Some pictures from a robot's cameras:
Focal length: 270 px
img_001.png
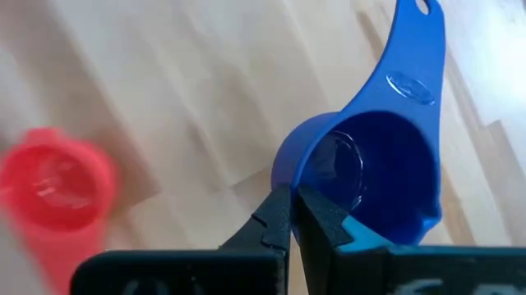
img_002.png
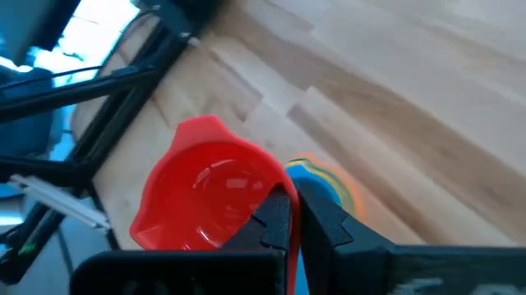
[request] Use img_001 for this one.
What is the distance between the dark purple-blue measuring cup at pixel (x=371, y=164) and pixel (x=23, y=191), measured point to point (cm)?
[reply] 20.8 cm
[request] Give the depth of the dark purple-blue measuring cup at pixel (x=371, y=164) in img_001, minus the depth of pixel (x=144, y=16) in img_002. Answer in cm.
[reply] -34.2 cm
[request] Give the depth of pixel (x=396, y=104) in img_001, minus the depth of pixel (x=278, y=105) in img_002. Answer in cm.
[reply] -20.7 cm
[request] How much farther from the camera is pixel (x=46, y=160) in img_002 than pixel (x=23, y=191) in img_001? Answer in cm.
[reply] 26.9 cm
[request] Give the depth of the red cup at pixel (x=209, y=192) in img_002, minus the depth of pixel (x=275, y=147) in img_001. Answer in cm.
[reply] -6.8 cm
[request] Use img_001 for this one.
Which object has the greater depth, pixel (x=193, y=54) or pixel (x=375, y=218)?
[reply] Pixel (x=193, y=54)
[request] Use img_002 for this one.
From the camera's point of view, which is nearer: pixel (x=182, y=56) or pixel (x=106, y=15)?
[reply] Pixel (x=182, y=56)
